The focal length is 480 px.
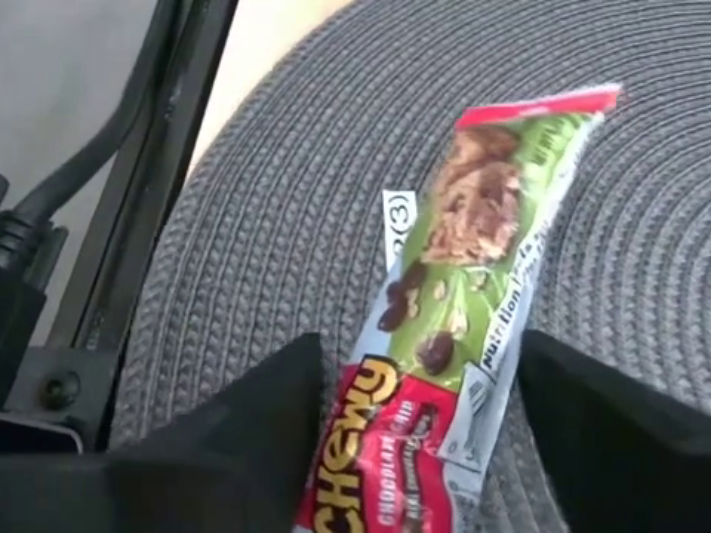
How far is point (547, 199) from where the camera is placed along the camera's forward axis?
0.10 metres

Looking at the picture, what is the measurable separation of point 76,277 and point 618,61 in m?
0.16

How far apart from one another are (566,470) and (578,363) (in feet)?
0.06

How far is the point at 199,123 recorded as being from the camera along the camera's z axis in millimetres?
134

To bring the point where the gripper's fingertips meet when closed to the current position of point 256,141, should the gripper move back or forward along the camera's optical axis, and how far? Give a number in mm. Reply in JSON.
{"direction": "forward", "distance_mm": 22}

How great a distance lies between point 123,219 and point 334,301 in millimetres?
56

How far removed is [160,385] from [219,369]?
0.01 m

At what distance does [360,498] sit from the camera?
80 millimetres

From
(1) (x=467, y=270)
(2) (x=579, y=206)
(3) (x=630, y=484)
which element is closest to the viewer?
(3) (x=630, y=484)

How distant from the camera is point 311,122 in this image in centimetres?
13.3

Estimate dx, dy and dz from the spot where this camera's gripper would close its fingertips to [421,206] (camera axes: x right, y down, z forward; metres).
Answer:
(0.001, -0.033, 0.003)

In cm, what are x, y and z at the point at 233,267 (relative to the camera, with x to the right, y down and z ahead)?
(-2.9, 0.0, 11.4)

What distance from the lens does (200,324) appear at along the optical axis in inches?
4.24

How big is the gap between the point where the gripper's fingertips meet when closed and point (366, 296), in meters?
0.02

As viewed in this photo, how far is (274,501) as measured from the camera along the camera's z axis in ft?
0.23

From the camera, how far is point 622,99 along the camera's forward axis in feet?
0.45

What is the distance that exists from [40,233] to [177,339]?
1.51 inches

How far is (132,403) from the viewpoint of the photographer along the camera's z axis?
100mm

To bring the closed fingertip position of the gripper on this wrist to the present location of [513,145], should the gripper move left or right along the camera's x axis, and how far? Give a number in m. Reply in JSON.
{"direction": "right", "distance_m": 0.021}

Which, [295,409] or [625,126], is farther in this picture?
[625,126]

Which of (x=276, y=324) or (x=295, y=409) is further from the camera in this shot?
(x=276, y=324)

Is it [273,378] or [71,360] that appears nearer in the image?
[273,378]

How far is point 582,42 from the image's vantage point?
146 millimetres

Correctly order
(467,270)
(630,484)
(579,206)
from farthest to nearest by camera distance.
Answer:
(579,206)
(467,270)
(630,484)

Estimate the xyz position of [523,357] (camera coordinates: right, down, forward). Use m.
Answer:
(0.034, 0.019, 0.097)

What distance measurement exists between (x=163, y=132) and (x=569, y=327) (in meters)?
0.12

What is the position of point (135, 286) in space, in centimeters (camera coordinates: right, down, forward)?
(-5.0, 0.5, 11.2)
